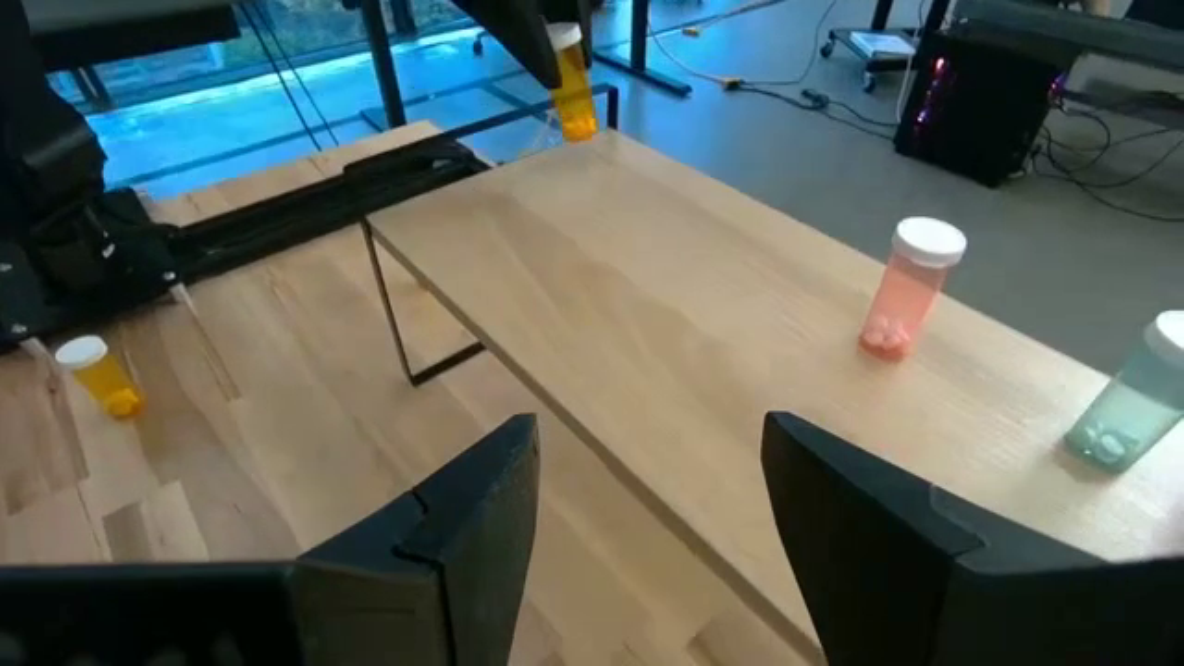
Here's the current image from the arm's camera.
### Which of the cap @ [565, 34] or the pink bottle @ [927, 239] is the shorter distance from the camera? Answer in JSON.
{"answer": "pink bottle"}

